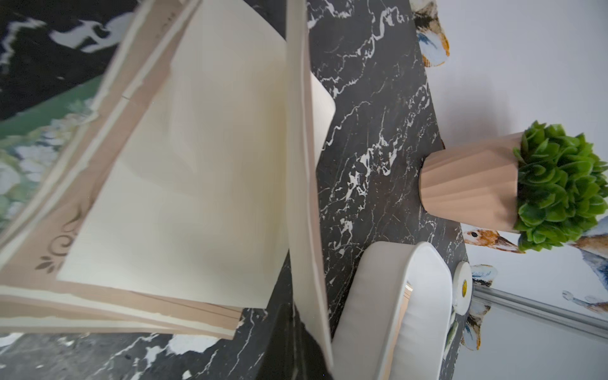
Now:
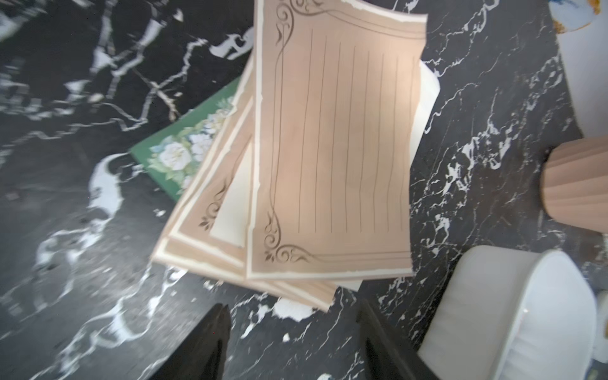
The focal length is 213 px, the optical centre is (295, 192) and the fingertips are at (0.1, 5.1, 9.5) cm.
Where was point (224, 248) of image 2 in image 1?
[83, 292]
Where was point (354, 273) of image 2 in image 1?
[261, 287]
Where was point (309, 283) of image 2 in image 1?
[206, 313]
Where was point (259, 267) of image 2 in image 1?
[140, 306]
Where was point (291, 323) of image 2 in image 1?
[192, 356]
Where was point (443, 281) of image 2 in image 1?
[349, 278]
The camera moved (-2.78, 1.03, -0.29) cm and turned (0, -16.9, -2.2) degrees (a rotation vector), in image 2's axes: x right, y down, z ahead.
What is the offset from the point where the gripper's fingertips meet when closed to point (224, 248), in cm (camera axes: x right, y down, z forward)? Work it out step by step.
Match in image 1: (83, 292)
Lens distortion: small
Corrected for the turn = (83, 292) rotated by (0, 16.9, 2.2) degrees = (179, 267)
Shift in x = 179 − 224 = -45 px
Pixels from centre = 179 − 295 = -116 px
Depth = (focal length × move right − pixels from centre × move ahead) ÷ shift = (213 × (-2.78) − (-116) × (-0.29)) ÷ (-45) = (-592.14 − 33.64) ÷ (-45) = -625.78 ÷ (-45) = 13.9 cm
Right of the camera ≈ -4.6 cm
Down from the camera ≈ 3.4 cm
Offset = (right, down, depth) − fingertips = (-4.6, 3.4, 13.9) − (0.1, 5.1, 9.5) = (-4.7, -1.7, 4.4) cm
Between the fingers? no
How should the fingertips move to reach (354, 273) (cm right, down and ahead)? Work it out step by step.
Match in image 1: (261, 287)
Lens distortion: small
Corrected for the turn = (261, 287) rotated by (0, 16.9, 2.2) degrees = (321, 286)
Shift in x = 321 − 354 = -33 px
Pixels from centre = 321 − 295 = 26 px
Depth = (focal length × move right − pixels from centre × move ahead) ÷ shift = (213 × (-2.78) − 26 × (-0.29)) ÷ (-33) = (-592.14 − (-7.54)) ÷ (-33) = -584.6 ÷ (-33) = 17.7 cm
Right of the camera ≈ 4.9 cm
Down from the camera ≈ 6.3 cm
Offset = (right, down, depth) − fingertips = (4.9, 6.3, 17.7) − (0.1, 5.1, 9.5) = (4.8, 1.2, 8.2) cm
Between the fingers? no
